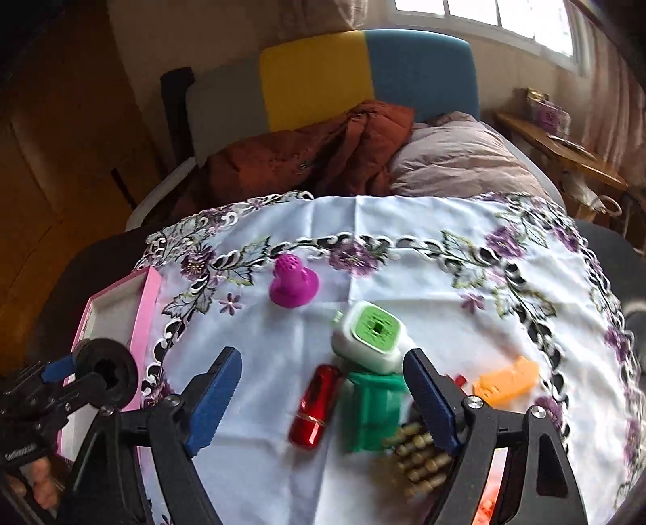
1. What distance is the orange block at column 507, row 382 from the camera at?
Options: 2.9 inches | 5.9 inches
5.9 inches
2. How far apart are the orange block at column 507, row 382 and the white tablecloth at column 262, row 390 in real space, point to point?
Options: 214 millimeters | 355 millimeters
214 millimeters
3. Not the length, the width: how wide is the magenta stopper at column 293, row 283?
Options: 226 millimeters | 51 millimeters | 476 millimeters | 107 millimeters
51 millimeters
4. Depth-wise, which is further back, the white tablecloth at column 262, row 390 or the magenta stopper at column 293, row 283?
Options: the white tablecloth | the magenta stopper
the magenta stopper
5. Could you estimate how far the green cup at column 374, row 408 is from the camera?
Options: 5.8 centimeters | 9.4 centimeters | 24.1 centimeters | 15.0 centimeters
15.0 centimeters
